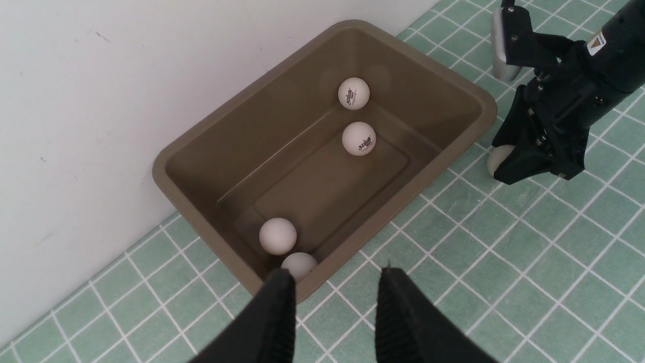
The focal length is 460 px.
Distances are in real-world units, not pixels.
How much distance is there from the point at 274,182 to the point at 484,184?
245 millimetres

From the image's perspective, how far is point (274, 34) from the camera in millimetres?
506

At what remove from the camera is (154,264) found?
522 mm

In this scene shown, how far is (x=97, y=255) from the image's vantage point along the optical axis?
0.513 meters

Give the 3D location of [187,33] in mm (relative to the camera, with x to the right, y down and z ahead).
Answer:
(-124, -136, 426)

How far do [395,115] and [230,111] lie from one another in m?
0.212

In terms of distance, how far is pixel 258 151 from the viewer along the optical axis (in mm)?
559

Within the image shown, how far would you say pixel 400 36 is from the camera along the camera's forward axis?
68.5 centimetres

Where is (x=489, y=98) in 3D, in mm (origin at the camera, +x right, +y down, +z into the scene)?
(170, -85, 471)

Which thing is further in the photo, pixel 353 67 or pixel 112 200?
pixel 353 67

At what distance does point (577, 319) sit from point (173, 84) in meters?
0.445

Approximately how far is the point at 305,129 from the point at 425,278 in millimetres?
243

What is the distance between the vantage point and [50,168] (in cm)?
41.1

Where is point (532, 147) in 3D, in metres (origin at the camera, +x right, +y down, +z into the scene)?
(0.193, -0.032, 0.427)

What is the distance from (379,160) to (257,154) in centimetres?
14.9

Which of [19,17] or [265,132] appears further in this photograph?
[265,132]

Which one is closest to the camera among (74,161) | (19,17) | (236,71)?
(19,17)

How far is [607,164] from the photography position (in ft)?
1.720

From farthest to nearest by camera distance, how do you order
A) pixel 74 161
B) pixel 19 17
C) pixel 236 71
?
pixel 236 71 → pixel 74 161 → pixel 19 17

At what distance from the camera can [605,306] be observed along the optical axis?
438 millimetres

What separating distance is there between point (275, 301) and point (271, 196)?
458 millimetres

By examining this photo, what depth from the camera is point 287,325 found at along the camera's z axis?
98mm

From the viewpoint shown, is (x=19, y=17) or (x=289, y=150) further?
(x=289, y=150)
